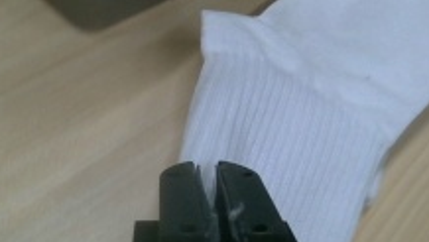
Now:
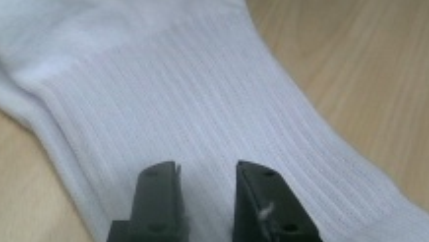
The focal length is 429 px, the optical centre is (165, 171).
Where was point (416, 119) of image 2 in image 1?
out of view
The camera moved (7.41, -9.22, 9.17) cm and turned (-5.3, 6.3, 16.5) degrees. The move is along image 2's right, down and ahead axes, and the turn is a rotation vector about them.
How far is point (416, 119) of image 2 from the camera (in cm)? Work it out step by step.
Same point in image 1: out of view, so can't triangulate
Depth by eye ≈ 15.3 cm
